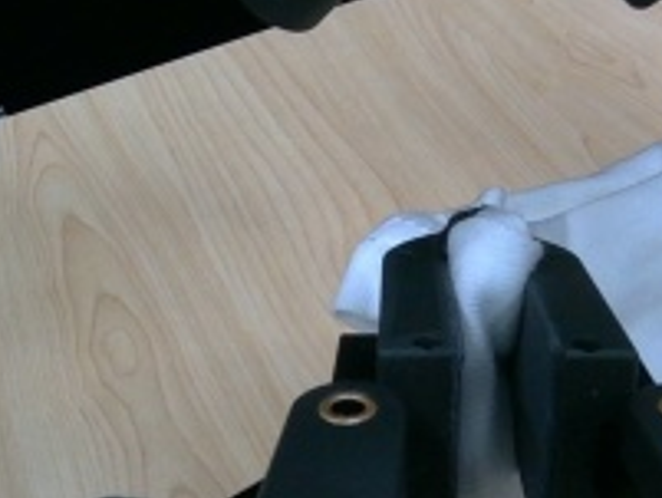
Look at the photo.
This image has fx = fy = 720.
Q: how far away is pixel (54, 90) from the camera in this shot
A: ~98.2 cm
Q: how far away is pixel (34, 311) from the camera in this shot
A: ~30.8 cm
Q: how far away is pixel (113, 61) from the camera in this shot
A: ~97.3 cm
Q: how far away is pixel (617, 206) from the camera in this shot
A: ~12.6 cm
